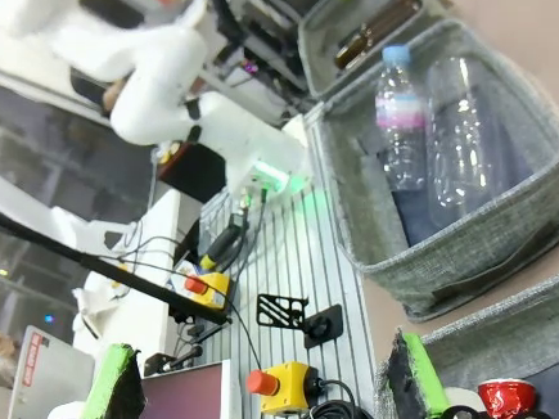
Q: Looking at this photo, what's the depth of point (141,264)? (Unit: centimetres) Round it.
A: 115 centimetres
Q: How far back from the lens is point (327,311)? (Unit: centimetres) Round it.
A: 77 centimetres
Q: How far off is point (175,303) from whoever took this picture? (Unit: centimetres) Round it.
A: 76 centimetres
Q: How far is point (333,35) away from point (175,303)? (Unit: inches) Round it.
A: 23 inches
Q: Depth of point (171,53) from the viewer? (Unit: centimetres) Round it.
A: 82 centimetres
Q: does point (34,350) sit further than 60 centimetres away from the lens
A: yes
